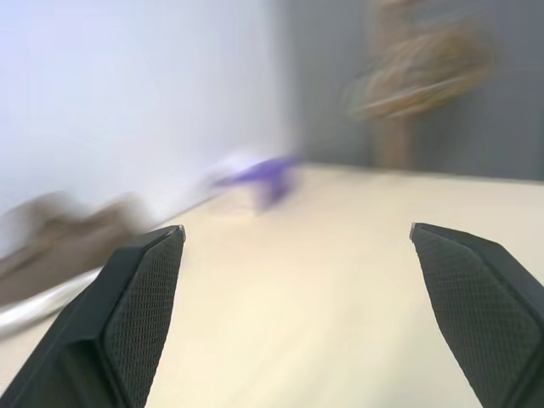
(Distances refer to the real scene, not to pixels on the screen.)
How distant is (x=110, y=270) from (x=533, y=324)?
8.2cm

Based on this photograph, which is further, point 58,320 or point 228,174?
point 228,174

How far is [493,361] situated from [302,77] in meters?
0.86

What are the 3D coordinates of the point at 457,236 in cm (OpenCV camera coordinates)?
(4.6, 0.8, 8.3)

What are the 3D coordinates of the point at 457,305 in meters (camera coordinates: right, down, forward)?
(0.045, 0.024, 0.080)

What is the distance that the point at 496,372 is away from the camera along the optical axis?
2.65 inches

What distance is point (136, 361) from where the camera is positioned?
6.7 centimetres

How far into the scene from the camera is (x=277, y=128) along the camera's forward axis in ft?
2.92

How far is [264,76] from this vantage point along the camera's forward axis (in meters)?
0.84

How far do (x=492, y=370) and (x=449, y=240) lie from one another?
2.9 centimetres

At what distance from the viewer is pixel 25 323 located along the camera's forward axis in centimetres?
41.3

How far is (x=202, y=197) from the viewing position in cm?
74.9

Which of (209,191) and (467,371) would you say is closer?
(467,371)

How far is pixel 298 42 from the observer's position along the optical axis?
823mm

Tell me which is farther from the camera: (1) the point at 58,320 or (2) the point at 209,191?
(2) the point at 209,191

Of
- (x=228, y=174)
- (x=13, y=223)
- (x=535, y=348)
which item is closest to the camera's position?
(x=535, y=348)

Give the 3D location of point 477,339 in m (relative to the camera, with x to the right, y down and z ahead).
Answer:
(0.045, 0.030, 0.073)

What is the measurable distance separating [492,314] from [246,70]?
81.3 centimetres

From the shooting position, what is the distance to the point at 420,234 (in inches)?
3.89

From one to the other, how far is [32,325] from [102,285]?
453mm

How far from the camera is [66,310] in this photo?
0.206 feet

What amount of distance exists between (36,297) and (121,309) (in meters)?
0.47

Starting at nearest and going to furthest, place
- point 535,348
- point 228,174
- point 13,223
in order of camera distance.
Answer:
point 535,348, point 13,223, point 228,174
